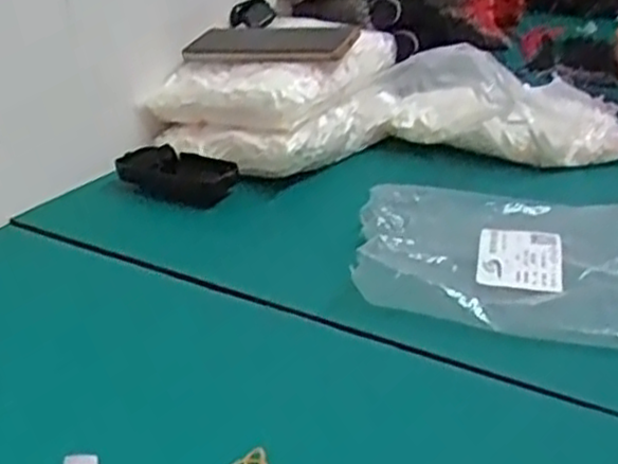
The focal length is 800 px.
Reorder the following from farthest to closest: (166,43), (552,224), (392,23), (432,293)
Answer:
(392,23), (166,43), (552,224), (432,293)

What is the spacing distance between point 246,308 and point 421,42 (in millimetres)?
611

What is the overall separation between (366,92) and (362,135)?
44mm

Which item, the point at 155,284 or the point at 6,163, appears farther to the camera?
the point at 6,163

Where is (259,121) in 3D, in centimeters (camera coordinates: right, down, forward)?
(-4.5, -10.2, 73.9)

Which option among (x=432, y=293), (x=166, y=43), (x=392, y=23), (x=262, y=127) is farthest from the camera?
(x=392, y=23)

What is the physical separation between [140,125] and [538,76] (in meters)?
0.565

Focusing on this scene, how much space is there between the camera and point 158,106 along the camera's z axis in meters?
0.797

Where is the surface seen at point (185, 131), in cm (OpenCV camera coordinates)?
(-12.2, -9.9, 80.0)

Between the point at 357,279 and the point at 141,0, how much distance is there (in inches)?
17.23

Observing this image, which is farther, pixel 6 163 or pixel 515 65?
pixel 515 65

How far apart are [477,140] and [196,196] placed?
0.285 m

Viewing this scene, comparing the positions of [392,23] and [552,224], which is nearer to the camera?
[552,224]

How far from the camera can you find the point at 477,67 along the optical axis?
72.5 centimetres

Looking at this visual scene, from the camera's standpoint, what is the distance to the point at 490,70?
720 mm

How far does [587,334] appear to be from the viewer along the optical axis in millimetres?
505

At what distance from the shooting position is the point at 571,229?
25.65 inches

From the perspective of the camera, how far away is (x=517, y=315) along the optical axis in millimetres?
516

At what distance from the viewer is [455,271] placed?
57.7 centimetres

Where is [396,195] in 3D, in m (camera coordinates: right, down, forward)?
(0.070, -0.029, 0.645)

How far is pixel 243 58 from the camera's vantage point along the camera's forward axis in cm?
80.2

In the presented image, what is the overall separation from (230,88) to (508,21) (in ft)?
2.327

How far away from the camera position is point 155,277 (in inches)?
23.89
